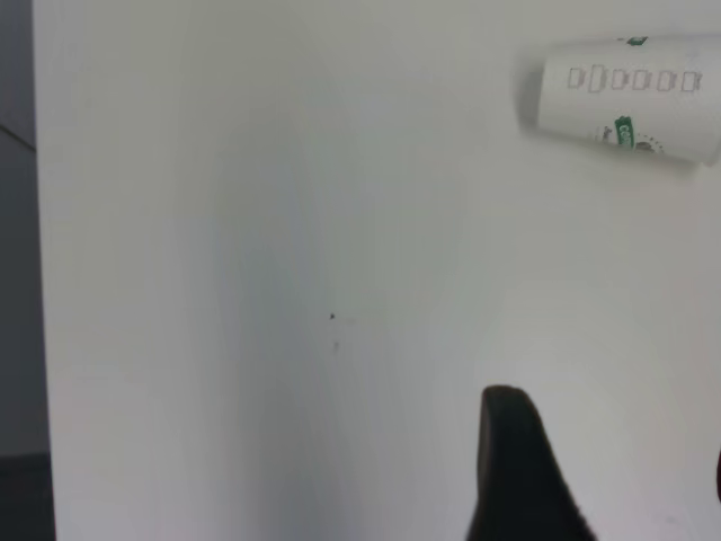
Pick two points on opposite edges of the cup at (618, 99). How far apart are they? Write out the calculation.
Real size ~ 7.2 cm
Endpoints: (618, 38), (618, 148)
Size in the image = 148 - 38 = 110 px
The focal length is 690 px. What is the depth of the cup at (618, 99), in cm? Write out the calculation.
Depth = focal length * real size / size in the image = 690 * 7.2 / 110 = 45.2 cm
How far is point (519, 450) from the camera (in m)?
0.102
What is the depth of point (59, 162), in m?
0.561
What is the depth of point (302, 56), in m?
0.561
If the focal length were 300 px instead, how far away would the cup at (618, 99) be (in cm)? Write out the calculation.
Depth = focal length * real size / size in the image = 300 * 7.2 / 110 = 19.6 cm
